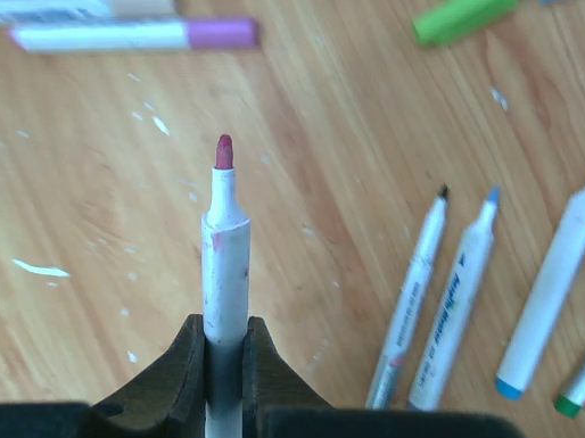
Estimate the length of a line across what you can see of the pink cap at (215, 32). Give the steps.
Actual span ≈ 3.1 cm
Edge pixels: (188, 32), (257, 32)
Span in the image = 257 − 188 = 69 px
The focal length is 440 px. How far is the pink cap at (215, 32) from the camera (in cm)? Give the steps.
Depth = focal length × actual span / span in the image = 440 × 3.1 / 69 = 19.8 cm
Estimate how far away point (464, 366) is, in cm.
21.0
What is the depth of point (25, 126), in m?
0.232
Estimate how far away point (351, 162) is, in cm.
20.2
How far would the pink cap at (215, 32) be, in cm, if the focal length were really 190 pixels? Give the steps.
Depth = focal length × actual span / span in the image = 190 × 3.1 / 69 = 8.5 cm
